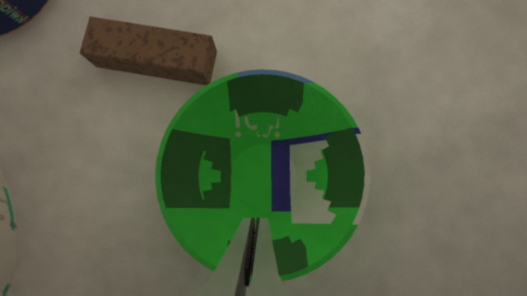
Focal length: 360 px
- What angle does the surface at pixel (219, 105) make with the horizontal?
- 50 degrees
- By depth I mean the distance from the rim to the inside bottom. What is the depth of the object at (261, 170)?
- 3 cm
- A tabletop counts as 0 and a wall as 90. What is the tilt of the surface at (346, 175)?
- 50 degrees
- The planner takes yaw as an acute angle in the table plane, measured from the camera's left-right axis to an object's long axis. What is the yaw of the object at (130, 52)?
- 10 degrees
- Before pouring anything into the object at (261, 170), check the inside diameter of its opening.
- 9 cm
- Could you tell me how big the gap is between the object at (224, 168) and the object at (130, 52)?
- 2 cm
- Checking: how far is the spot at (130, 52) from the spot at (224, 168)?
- 8 cm
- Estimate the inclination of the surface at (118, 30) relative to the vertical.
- 90 degrees
